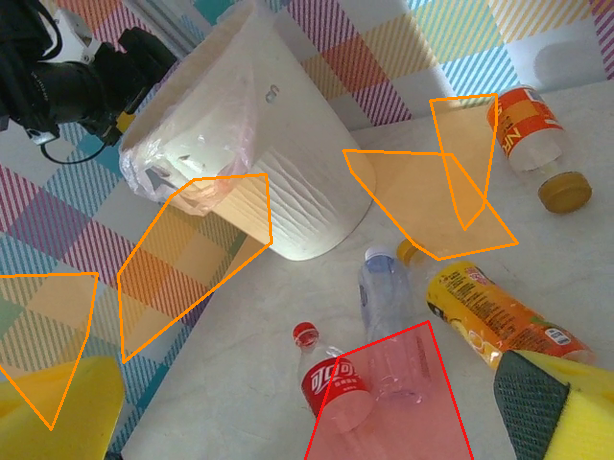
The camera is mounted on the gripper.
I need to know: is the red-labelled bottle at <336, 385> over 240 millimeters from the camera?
yes

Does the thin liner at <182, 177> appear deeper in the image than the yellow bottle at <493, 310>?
yes

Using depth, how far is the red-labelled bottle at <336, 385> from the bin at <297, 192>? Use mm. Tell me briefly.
Best guess: 244 millimeters.

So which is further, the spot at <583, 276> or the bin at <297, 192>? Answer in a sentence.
The more distant is the bin at <297, 192>.

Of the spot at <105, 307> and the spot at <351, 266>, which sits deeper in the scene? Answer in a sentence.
The spot at <105, 307> is the farther one.

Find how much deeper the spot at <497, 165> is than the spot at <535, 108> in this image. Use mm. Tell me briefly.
Just about 64 millimeters.

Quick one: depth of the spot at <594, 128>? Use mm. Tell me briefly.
Looks like 404 millimeters.

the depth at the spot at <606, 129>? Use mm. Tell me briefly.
Around 394 millimeters.

